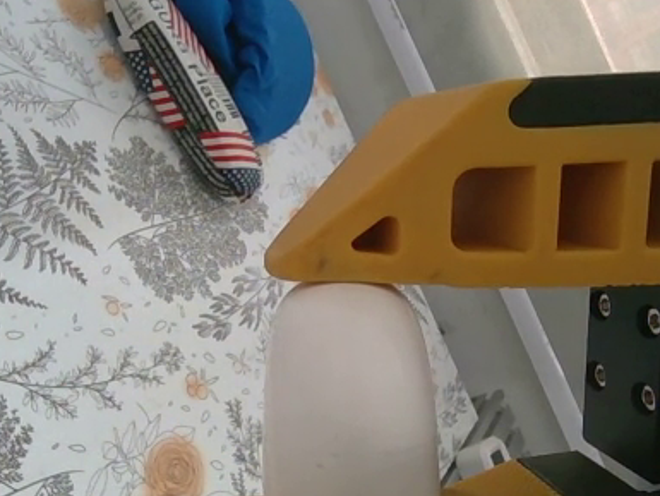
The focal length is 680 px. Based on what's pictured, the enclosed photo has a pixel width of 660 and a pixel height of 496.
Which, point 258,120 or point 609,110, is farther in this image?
point 258,120

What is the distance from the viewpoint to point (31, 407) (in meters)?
0.298

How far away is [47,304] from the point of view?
0.325m

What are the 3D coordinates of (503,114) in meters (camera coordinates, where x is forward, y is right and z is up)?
(0.080, 0.020, 0.016)

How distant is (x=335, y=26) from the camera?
30.88 inches

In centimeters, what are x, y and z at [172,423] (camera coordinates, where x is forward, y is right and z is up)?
(36.0, -8.5, -9.4)

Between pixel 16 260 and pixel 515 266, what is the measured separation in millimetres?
294

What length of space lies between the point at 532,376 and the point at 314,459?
74.0cm

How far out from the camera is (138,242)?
1.275 ft

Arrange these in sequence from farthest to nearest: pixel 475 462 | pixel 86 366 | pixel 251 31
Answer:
pixel 475 462 → pixel 251 31 → pixel 86 366

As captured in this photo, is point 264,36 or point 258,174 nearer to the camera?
point 258,174

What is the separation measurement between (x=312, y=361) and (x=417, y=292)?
597 mm

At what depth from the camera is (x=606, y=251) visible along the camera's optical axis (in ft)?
0.265

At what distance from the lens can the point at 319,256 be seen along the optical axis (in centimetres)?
8.5

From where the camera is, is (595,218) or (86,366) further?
(86,366)

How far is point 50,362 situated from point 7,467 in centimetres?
5.2

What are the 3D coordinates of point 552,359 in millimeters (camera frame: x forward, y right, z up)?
(752, 251, -126)

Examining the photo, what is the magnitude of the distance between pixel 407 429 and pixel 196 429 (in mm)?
316

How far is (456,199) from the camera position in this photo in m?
0.092

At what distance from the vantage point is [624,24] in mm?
662

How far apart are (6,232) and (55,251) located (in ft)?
0.087

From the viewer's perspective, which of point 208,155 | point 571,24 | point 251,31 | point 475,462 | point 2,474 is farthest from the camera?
point 571,24

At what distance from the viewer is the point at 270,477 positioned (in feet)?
0.258
